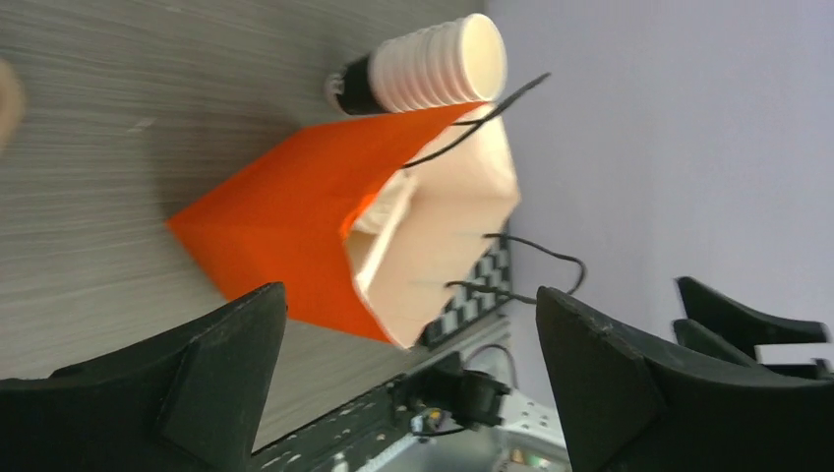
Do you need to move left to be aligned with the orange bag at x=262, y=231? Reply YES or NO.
YES
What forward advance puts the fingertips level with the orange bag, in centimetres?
12.3
